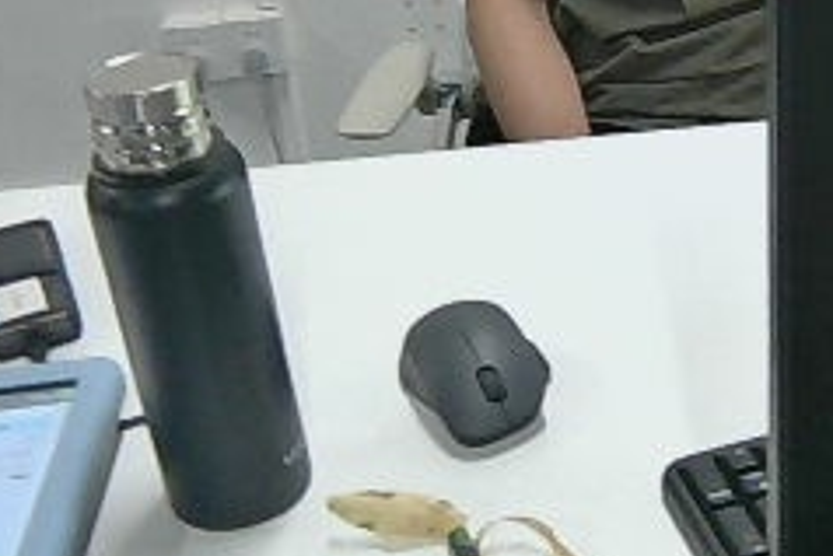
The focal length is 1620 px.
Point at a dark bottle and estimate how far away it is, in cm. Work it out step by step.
Position in the image: (169, 190)
Opposite edges: (117, 308), (263, 271)
Size in the image = √((263 − 117)² + (308 − 271)²) = 151 px
Real size ≈ 6.5 cm
Distance = focal length × real size ÷ size in the image = 1620 × 6.5 ÷ 151 = 69.7 cm
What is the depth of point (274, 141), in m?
2.42
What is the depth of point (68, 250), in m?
1.01
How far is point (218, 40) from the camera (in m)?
2.33
